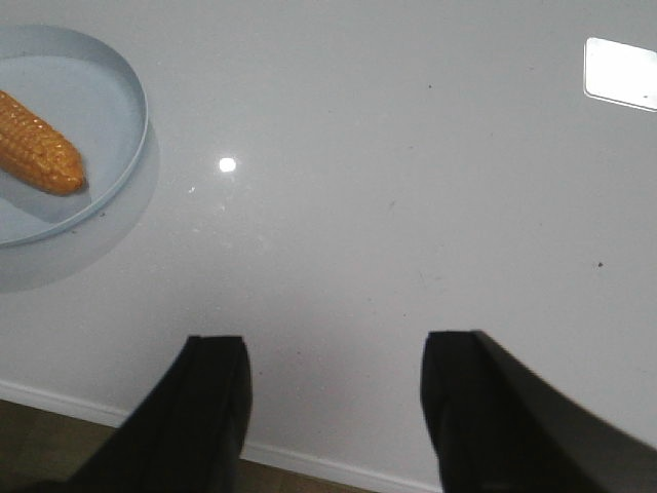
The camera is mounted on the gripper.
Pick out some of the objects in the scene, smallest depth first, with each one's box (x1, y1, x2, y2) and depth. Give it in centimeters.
1. orange corn cob: [0, 90, 85, 195]; 32.0 cm
2. light blue plate: [0, 26, 148, 246]; 39.1 cm

